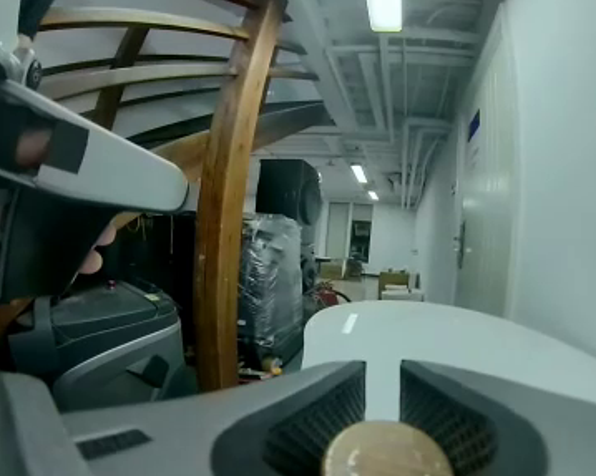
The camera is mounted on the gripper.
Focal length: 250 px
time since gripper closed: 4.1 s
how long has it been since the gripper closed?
it's been 4.1 s since the gripper closed.

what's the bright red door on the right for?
the door on the right is white, not red.

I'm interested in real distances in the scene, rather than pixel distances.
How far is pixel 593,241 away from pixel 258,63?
52 inches

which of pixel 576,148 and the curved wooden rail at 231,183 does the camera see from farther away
the curved wooden rail at 231,183

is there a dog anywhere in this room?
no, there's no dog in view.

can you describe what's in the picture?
a gripper holds a round tan object near a white surface, with curved wooden beams, plastic-wrapped equipment and a long white-walled room behind it.

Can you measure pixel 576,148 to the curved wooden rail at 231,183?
43 inches

